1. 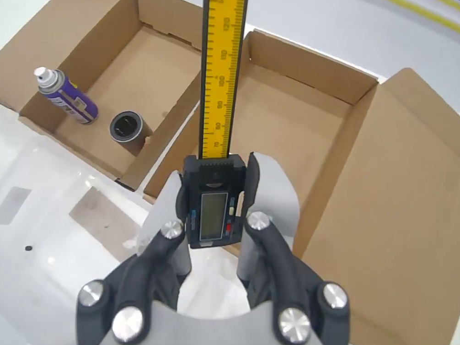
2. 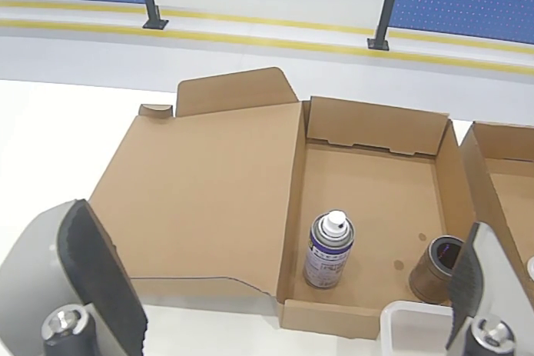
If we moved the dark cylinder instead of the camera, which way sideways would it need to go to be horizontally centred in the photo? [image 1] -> right
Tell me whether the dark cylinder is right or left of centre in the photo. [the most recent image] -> right
